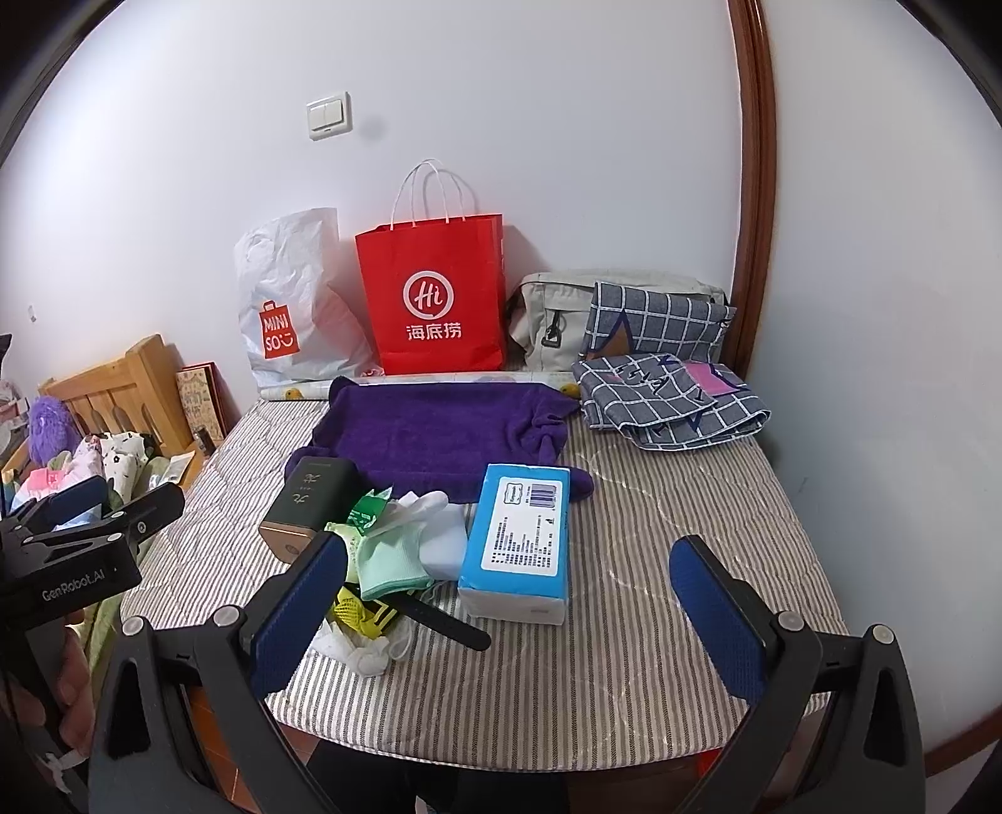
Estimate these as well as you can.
(1) Locate the white Miniso bag with one point.
Solution: (292, 314)
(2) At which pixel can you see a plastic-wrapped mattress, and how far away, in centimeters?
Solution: No plastic-wrapped mattress in view.
(3) Point to the purple towel.
Solution: (433, 432)
